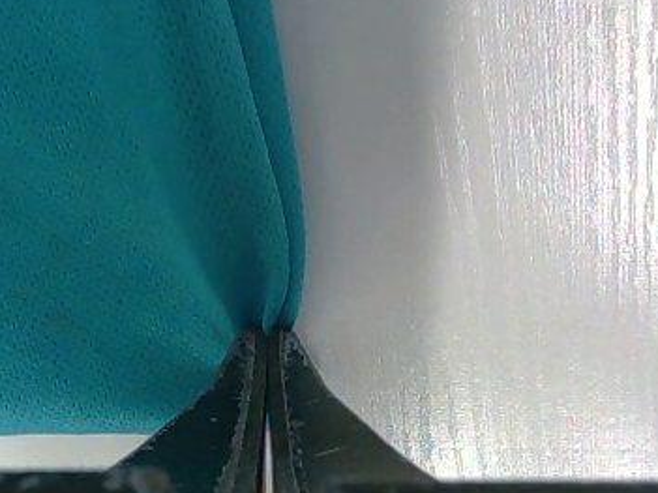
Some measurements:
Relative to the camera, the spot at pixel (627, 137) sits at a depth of 5 inches.
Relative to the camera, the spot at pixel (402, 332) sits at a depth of 6 inches.
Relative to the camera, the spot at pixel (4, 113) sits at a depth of 5 inches.
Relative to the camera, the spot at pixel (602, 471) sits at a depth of 6 inches.
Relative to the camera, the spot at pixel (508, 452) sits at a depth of 6 inches.
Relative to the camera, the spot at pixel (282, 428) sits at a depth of 4 inches.
